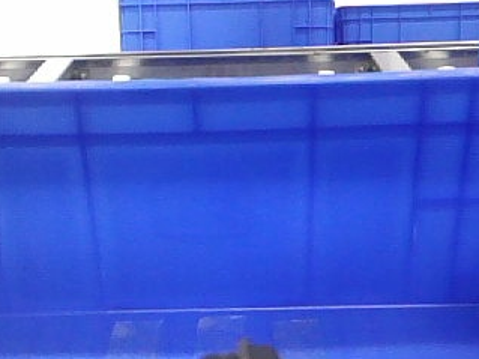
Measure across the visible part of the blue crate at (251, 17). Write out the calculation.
Actual size ≈ 37.5 cm
Opposite edges: (121, 20), (333, 14)
Apparent size = √((333 - 121)² + (20 - 14)²) = 212 px
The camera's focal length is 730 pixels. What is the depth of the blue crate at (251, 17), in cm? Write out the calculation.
Depth = focal length · actual size / apparent size = 730 · 37.5 / 212 = 129.1 cm
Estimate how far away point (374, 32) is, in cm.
156.8
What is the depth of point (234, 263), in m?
0.47
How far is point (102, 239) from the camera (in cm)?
46.0
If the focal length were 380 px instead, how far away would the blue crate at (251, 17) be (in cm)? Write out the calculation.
Depth = focal length · actual size / apparent size = 380 · 37.5 / 212 = 67.2 cm
